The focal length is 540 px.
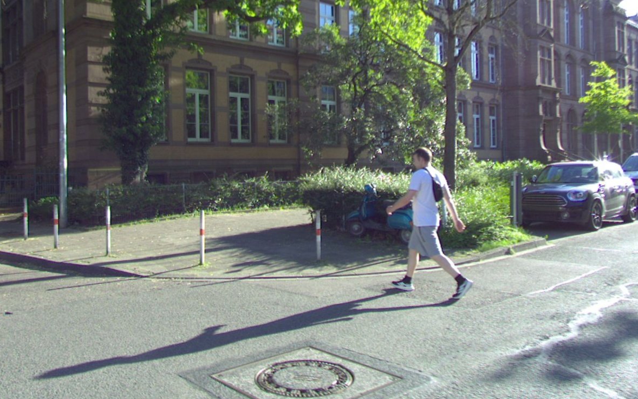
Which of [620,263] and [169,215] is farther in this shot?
[169,215]

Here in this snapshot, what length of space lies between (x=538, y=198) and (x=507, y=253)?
4.61m

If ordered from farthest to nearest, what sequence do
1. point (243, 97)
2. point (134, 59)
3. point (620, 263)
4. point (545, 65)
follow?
point (545, 65)
point (243, 97)
point (134, 59)
point (620, 263)

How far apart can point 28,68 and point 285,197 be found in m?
14.1

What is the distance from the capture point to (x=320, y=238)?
10635 mm

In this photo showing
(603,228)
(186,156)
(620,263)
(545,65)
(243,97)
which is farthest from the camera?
(545,65)

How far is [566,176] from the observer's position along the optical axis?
1347 cm

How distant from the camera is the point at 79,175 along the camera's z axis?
18966mm

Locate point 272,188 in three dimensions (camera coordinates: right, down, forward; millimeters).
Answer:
(-1498, -351, 16847)

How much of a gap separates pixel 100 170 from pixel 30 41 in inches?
289

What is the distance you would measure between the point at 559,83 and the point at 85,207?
37973 millimetres

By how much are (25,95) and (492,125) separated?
100.0 feet

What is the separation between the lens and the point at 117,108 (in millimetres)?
15210

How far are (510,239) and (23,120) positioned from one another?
24054 mm

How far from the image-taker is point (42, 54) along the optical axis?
21.1 meters

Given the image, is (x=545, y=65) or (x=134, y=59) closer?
(x=134, y=59)

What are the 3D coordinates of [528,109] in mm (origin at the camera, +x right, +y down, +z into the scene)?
(14934, -6369, 40185)

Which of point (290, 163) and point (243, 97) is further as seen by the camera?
point (243, 97)

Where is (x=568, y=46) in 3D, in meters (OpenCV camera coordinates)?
(21.01, -12.67, 47.16)

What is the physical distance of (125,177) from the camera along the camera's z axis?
16039 mm

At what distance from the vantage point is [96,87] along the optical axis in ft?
61.6

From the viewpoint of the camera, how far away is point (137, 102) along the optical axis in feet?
51.2

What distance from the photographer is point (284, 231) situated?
11.7 meters
